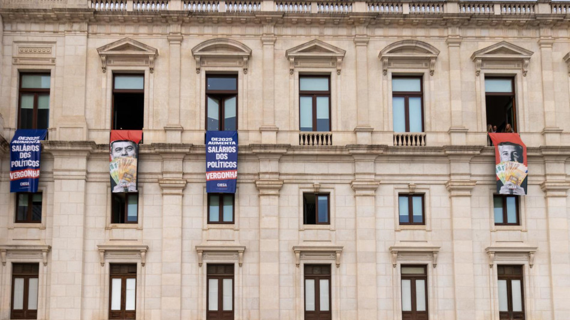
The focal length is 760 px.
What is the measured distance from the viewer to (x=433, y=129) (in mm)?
35094

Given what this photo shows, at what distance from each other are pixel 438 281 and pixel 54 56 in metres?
20.2

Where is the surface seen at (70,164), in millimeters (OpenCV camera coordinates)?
(-9515, 213, 33719)

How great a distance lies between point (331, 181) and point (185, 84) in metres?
8.05

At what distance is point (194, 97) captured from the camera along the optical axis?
3497 cm

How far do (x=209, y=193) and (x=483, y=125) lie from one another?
13.0m

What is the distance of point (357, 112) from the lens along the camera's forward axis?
3506 cm

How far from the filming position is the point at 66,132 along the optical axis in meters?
34.1

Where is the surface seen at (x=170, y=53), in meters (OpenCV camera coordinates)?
(-5.30, -4.96, 35.28)

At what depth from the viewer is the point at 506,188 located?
33.8 meters

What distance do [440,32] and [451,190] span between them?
300 inches

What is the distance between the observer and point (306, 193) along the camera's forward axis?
34500mm

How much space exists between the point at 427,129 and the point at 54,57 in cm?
1756

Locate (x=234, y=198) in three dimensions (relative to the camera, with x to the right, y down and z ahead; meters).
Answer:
(-2.25, 1.73, 34.16)

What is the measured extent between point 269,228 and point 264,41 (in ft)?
28.8

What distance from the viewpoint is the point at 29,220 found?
111 feet

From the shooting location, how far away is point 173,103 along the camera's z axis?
3478cm

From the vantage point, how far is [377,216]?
34219 mm
